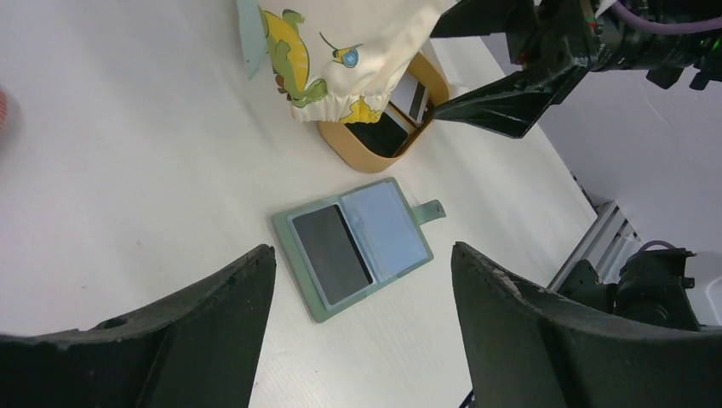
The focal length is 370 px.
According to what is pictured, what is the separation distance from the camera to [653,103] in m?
0.59

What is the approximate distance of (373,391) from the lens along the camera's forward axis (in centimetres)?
32.3

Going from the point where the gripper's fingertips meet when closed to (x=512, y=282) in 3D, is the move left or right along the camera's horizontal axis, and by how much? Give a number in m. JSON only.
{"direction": "right", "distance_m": 0.041}

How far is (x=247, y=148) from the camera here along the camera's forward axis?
0.35 metres

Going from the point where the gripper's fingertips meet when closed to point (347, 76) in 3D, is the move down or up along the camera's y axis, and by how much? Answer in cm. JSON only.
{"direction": "up", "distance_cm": 10.0}

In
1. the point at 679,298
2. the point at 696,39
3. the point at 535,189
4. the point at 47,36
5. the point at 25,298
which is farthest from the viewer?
the point at 535,189

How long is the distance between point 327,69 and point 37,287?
23.3 cm

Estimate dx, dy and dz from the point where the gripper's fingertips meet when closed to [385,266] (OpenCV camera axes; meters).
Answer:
(0.020, 0.043, 0.220)

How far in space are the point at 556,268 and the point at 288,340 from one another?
40.3cm

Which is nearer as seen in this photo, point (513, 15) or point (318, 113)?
point (318, 113)

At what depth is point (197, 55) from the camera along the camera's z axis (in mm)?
355

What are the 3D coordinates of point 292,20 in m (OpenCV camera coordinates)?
(-0.040, -0.099, 0.195)

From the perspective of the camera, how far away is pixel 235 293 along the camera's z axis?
0.10 metres

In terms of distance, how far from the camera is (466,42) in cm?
61.9

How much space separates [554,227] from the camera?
560mm

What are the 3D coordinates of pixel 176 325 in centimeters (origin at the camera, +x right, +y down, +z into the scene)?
(-3.8, 2.4, 7.2)

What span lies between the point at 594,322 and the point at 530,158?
578mm

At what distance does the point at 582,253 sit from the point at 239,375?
59.2 cm

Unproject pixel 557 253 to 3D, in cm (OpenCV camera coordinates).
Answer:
(28.0, 7.2, 53.8)

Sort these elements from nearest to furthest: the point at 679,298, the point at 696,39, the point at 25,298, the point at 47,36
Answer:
the point at 25,298, the point at 696,39, the point at 47,36, the point at 679,298

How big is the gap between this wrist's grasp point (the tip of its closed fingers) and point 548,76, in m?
0.19

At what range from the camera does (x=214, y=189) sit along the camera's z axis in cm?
31.6

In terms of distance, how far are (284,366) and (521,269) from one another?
13.08 inches

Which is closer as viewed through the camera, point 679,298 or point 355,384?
point 355,384

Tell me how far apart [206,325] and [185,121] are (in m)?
0.29

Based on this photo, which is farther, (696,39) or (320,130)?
(320,130)

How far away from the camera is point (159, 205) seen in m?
0.29
